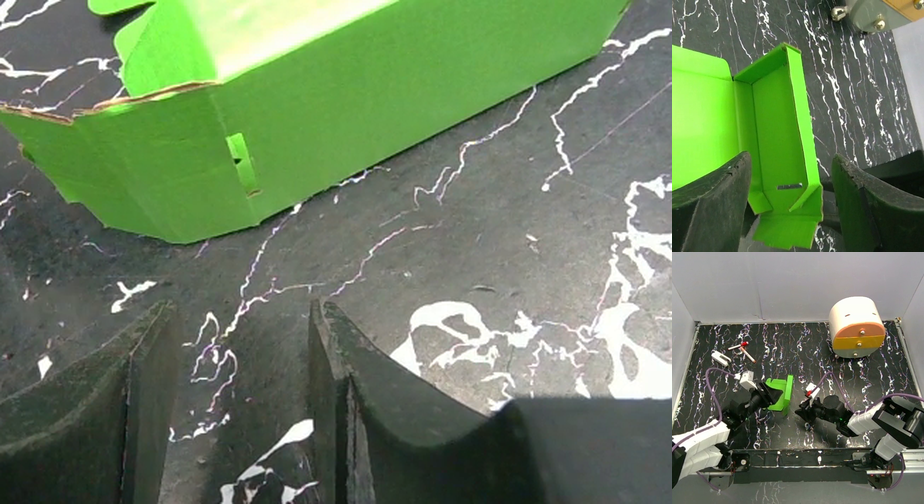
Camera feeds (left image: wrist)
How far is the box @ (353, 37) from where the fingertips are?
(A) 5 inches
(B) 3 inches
B
